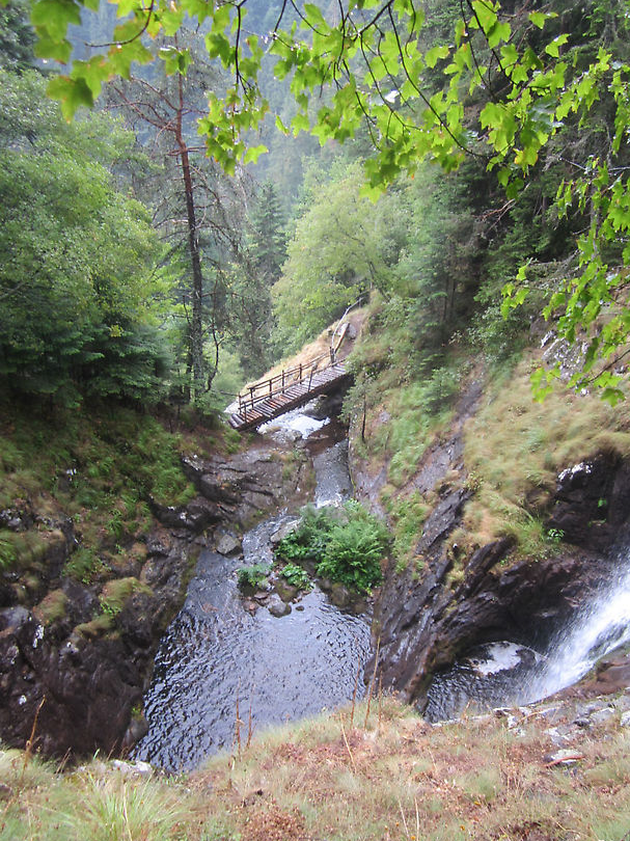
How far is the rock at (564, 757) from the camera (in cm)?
422.3
